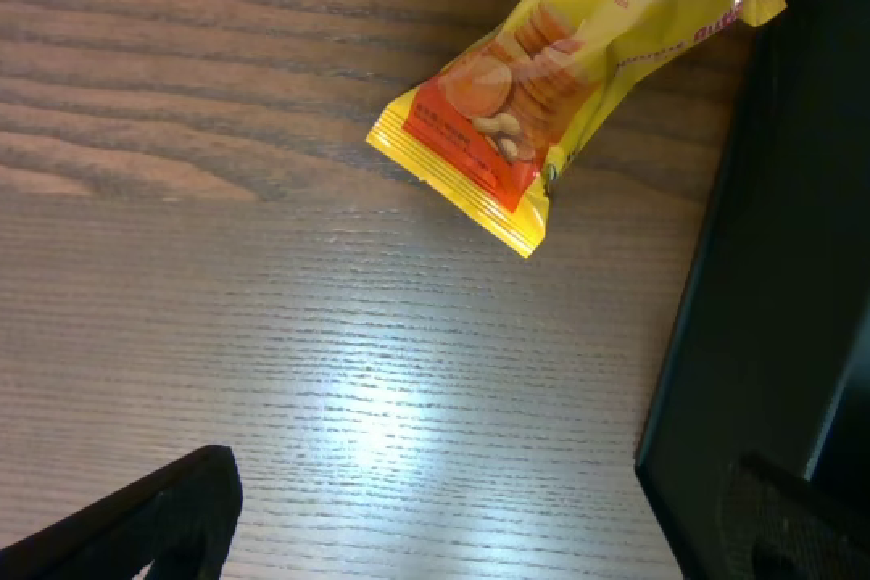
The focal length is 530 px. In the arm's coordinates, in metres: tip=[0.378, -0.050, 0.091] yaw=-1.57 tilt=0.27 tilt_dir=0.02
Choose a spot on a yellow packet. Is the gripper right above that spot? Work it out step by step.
Yellow packet: at (488, 129)
Going straight down, the gripper lands at: (475, 330)
Offset right in the image ≈ 0.003 m
Offset up in the image ≈ 0.069 m
Image right, in the arm's axes = (cos(yaw), sin(yaw)) = (cos(-1.57), sin(-1.57)) = (0.001, -1.000)
Image up, in the arm's axes = (-sin(yaw), cos(yaw)) = (1.000, 0.001)
Move = offset right × image right + offset up × image up = 0.003 × (0.001, -1.000) + 0.069 × (1.000, 0.001) = (0.069, -0.003) m
Goal = tip + move = (0.378, -0.050) + (0.069, -0.003) = (0.447, -0.053) m
Distance to move = √(0.069² + (-0.003)²) = 0.069 m
Lined up (within 0.02 m)? 0.069 ≥ 0.02, so no
